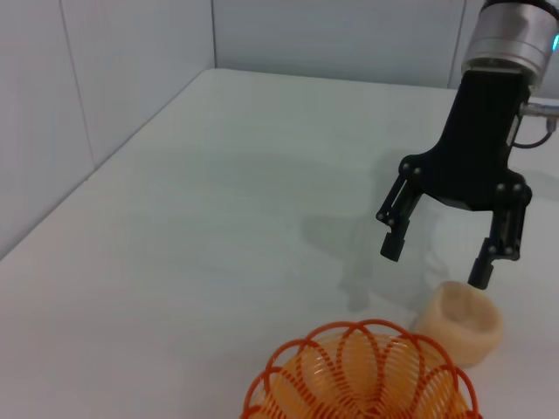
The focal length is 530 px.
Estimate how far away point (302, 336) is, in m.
0.406
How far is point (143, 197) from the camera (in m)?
0.557
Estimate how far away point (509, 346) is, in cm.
40.3
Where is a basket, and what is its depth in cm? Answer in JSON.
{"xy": [344, 371], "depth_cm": 35.0}
